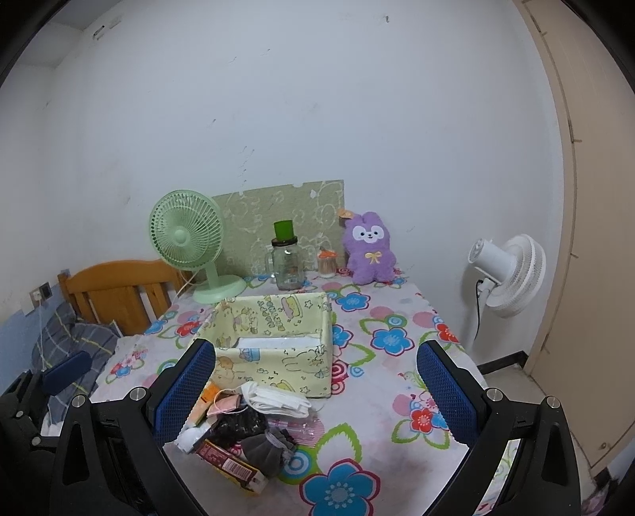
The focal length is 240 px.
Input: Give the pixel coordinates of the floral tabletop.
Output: column 381, row 401
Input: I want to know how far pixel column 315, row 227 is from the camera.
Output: I'd estimate 75.8 cm.
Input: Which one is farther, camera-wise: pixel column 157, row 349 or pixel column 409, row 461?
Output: Pixel column 157, row 349 is deeper.
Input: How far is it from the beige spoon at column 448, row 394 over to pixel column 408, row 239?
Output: I can't tell, because I don't see any beige spoon.
